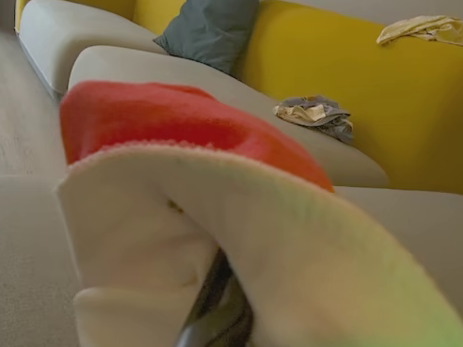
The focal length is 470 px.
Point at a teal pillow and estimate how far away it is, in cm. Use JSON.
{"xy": [207, 32], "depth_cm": 170.4}
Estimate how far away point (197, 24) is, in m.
1.74
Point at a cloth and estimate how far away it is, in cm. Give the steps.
Pixel: (316, 112)
Edge pixels: (283, 101), (352, 126)
Span in pixels = √((352 - 283)² + (126 - 101)²) = 73 px
True span ≈ 18.7 cm
Distance from the camera = focal length · true span / span in pixels = 470 · 18.7 / 73 = 120.4 cm
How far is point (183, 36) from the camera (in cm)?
177.3
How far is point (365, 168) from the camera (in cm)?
105.7
